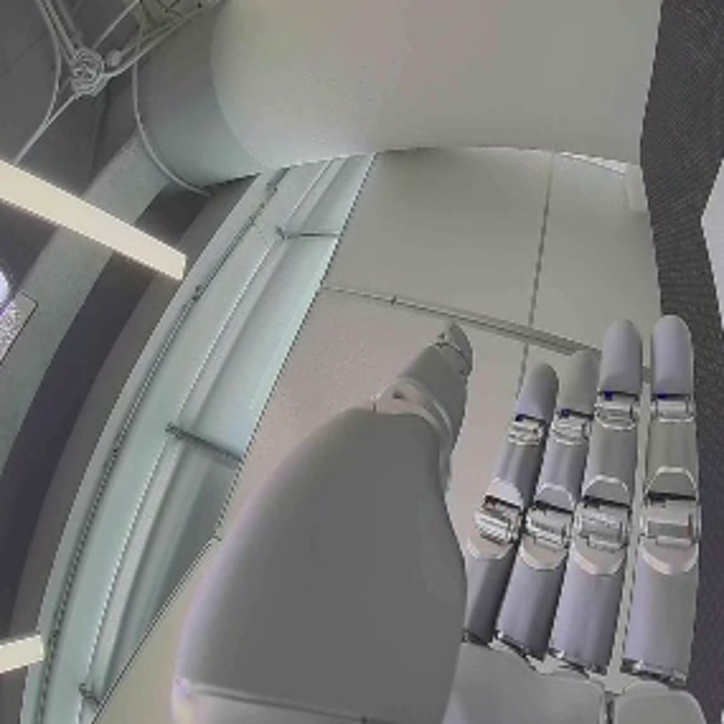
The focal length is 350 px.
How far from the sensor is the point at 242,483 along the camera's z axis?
1264mm

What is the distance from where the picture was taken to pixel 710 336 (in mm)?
232

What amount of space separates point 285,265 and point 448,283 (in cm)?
125.2

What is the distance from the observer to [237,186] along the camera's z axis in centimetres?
210.9

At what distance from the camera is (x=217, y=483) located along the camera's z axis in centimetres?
177.4

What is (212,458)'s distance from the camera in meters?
1.852

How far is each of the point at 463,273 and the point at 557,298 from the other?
394 millimetres

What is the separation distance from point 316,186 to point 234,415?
1.477 m

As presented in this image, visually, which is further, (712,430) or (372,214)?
(372,214)

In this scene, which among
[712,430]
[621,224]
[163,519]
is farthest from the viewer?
[163,519]

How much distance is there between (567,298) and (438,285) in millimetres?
530

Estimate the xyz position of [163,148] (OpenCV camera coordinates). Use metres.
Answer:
(-1.204, -1.053, 1.849)

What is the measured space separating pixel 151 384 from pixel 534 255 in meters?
1.966

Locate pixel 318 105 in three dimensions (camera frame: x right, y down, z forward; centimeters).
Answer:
(-21.2, -89.7, 140.7)

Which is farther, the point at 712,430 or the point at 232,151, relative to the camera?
the point at 232,151

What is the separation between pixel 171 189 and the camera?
2057mm

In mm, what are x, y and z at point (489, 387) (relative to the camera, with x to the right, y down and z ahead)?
(445, 65, 1167)

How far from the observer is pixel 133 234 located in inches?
49.02

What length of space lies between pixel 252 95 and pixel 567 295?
1.546m

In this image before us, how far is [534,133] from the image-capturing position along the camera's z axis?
3.566 ft

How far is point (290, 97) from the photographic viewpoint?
1416mm

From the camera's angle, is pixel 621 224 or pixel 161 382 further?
pixel 161 382

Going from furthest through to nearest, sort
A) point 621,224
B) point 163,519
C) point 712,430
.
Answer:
point 163,519 > point 621,224 > point 712,430
